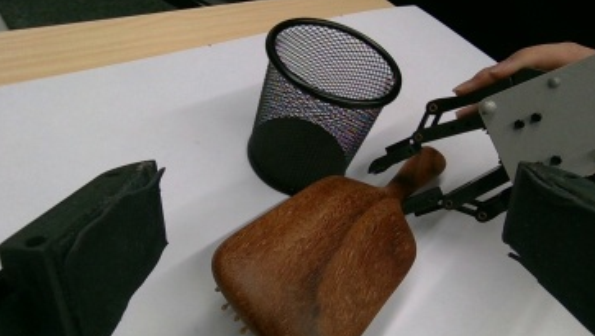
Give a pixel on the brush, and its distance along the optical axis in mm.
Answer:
(320,276), 182 mm

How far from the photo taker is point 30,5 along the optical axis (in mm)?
1353

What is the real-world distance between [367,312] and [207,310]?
0.092 m

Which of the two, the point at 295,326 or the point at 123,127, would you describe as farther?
the point at 123,127

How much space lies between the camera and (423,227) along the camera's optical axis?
286mm

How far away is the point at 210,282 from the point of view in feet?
0.708

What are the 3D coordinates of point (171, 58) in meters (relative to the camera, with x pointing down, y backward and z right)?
(-0.103, -0.340, -0.118)

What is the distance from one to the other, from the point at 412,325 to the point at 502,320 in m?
0.075

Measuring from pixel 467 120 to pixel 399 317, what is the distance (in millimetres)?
137

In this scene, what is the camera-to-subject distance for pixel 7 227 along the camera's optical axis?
207 mm

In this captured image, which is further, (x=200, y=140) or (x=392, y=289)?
(x=200, y=140)

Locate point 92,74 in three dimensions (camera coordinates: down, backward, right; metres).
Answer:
(-0.077, -0.301, -0.169)

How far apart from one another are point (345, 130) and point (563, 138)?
4.45 inches

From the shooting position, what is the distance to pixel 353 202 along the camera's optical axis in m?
0.228

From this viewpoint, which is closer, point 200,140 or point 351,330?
point 351,330

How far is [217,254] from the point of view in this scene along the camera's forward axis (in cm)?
18.2

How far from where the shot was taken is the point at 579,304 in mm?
67

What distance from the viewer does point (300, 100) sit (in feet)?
0.685
